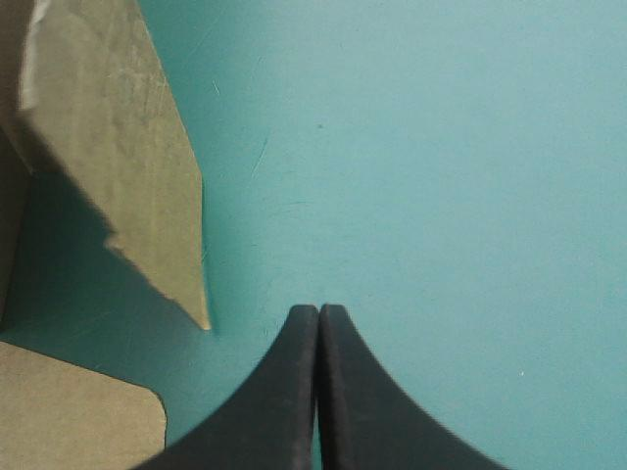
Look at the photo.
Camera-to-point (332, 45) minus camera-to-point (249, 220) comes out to 0.048 m.
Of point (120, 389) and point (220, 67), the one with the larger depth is point (220, 67).
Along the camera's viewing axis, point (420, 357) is 0.263 m out.
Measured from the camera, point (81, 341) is 0.262 m away.
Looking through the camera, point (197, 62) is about 0.330 m away.
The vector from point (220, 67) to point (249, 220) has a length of 0.114 m.
